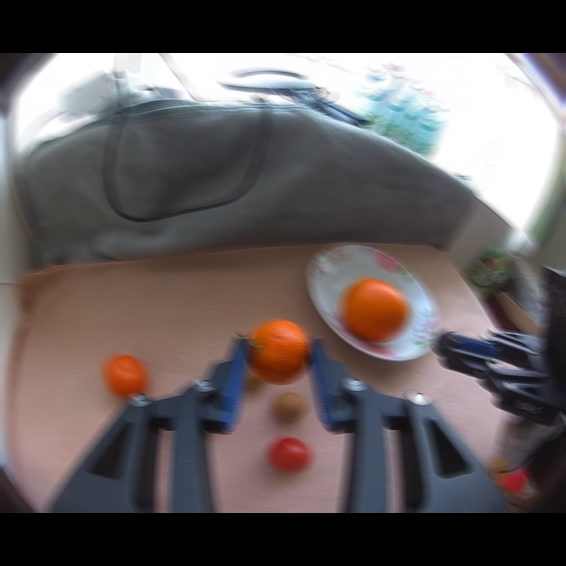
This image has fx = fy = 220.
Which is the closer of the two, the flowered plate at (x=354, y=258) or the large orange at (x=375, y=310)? large orange
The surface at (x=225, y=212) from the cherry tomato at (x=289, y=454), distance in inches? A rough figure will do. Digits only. 9
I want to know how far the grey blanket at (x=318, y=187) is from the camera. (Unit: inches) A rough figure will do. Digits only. 9
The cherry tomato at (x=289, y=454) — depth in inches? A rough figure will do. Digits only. 5
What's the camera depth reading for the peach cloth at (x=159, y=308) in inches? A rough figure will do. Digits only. 8
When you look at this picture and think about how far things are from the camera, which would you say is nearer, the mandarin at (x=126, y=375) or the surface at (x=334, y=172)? mandarin at (x=126, y=375)
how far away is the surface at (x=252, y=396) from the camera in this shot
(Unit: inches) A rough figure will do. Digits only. 7
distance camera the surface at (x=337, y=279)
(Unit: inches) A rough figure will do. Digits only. 11
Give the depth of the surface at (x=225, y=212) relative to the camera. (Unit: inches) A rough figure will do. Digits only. 9
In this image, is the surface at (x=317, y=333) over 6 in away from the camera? yep
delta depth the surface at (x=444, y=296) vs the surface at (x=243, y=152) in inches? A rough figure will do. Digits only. 5
